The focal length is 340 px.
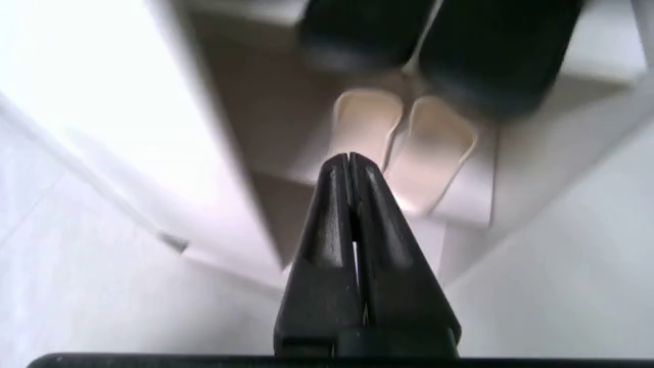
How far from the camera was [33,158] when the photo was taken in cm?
91.5

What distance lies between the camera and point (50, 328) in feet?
2.271

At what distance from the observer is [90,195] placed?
0.847 meters

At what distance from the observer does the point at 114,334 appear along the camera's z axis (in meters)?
0.685

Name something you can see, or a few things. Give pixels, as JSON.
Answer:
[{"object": "black slippers", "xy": [439, 37]}, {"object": "cream slippers", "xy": [431, 153]}]

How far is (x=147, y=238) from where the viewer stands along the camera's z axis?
0.789m

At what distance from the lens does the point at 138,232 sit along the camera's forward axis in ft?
2.598

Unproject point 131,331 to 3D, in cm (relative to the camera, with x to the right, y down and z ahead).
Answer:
(-40.2, 30.9, 68.8)

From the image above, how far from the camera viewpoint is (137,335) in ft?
2.252

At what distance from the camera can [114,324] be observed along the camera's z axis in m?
0.693
